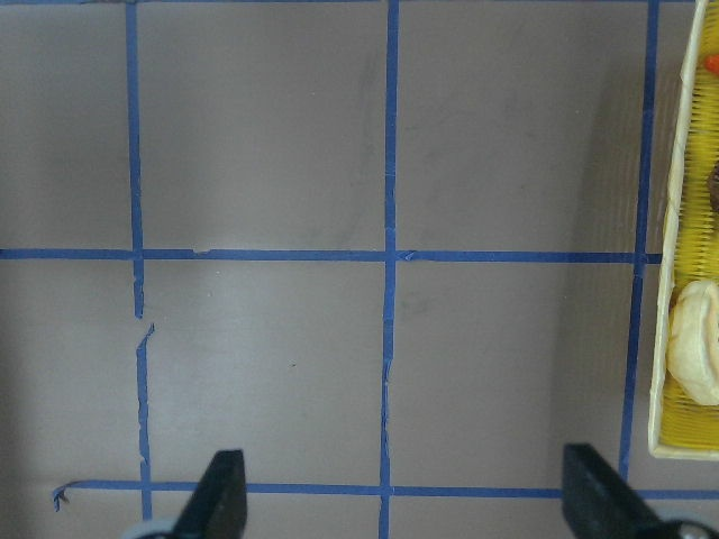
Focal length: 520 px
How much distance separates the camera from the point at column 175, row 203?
50.1 cm.
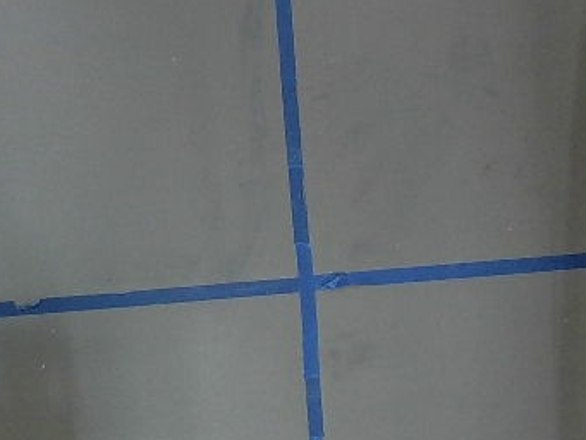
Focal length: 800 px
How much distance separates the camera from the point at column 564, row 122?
53.3 cm.
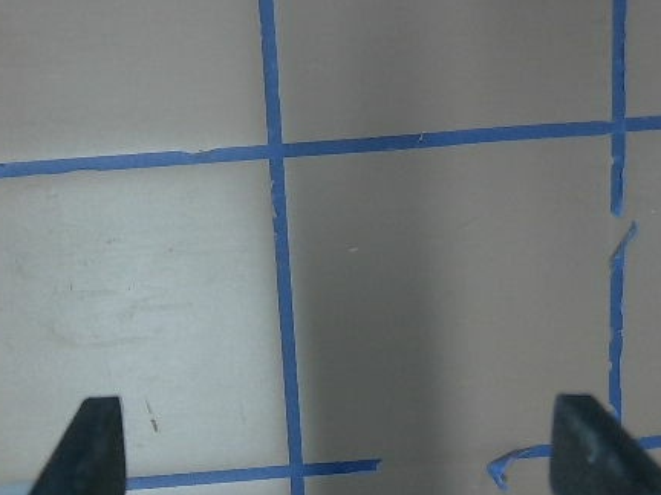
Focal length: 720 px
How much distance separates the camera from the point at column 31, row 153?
47.5 cm.
